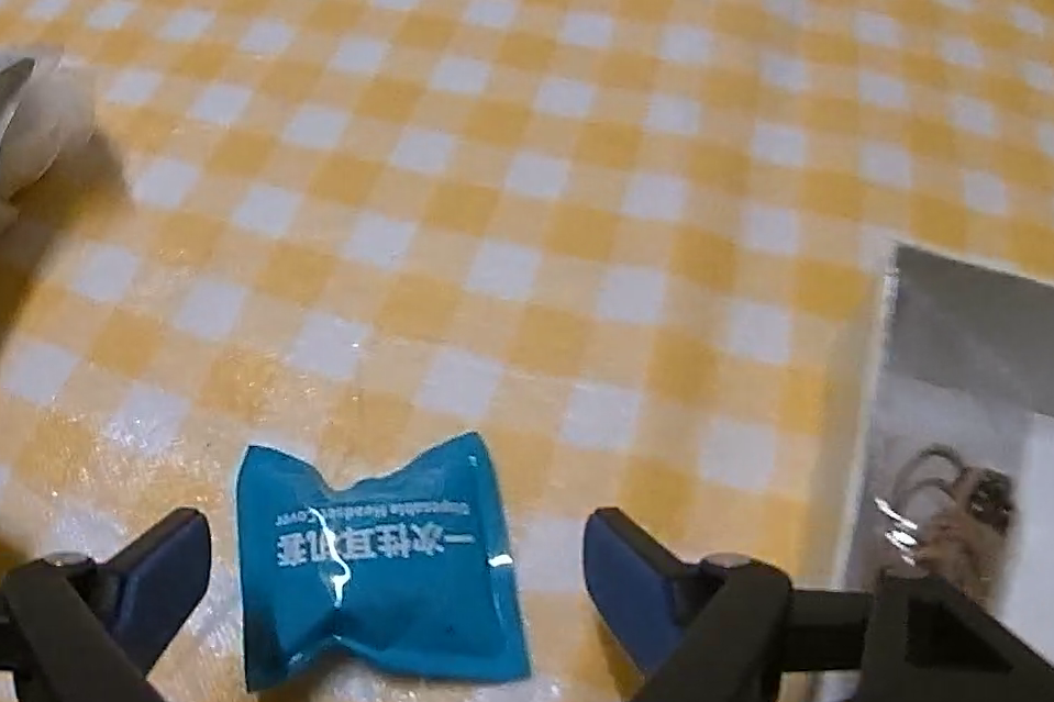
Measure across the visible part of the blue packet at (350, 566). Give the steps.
Physical span ≈ 6.4 cm
Edge pixels: (238, 573), (512, 556)
Span in pixels = √((512 − 238)² + (573 − 556)²) = 275 px
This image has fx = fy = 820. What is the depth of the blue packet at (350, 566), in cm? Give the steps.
Distance from the camera = focal length × physical span / span in pixels = 820 × 6.4 / 275 = 19.1 cm
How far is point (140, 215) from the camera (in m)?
0.260
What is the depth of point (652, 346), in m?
0.217
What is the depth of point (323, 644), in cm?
17.4
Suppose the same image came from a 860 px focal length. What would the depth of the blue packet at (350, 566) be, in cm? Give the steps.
Distance from the camera = focal length × physical span / span in pixels = 860 × 6.4 / 275 = 20.0 cm
